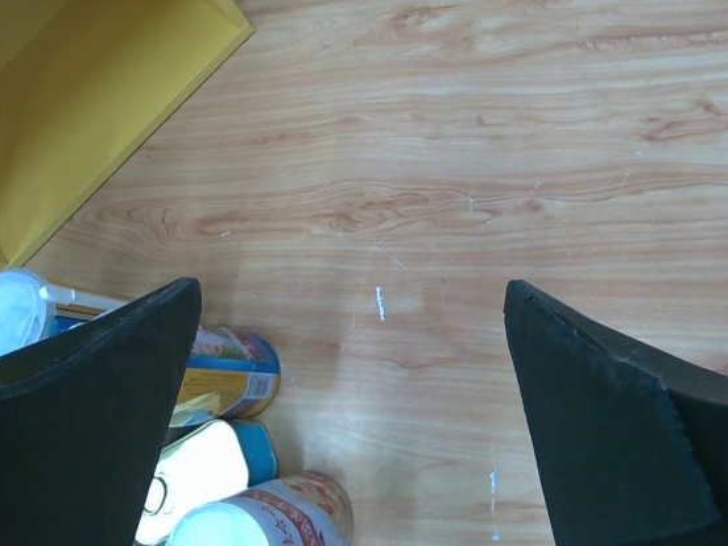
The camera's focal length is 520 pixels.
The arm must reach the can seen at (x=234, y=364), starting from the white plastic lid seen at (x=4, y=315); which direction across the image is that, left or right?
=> right
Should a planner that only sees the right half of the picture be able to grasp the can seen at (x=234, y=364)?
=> no
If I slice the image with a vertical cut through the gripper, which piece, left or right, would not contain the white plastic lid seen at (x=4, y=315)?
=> right
